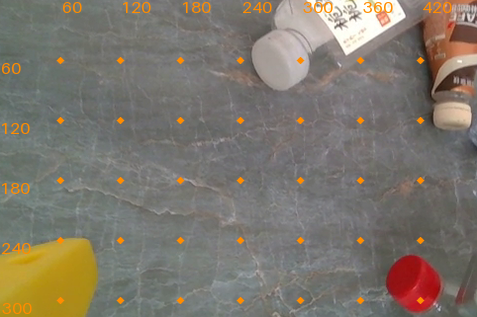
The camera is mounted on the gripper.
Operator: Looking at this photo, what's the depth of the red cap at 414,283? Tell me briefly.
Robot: I'd say 24.6 cm.
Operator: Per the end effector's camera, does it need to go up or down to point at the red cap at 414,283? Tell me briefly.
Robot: Down, in the image.
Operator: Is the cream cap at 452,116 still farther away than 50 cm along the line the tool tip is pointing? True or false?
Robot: False.
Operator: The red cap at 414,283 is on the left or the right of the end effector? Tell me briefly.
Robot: Right, as far as I can tell.
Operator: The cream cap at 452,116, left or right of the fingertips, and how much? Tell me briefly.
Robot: That's 14.6 cm to the right.
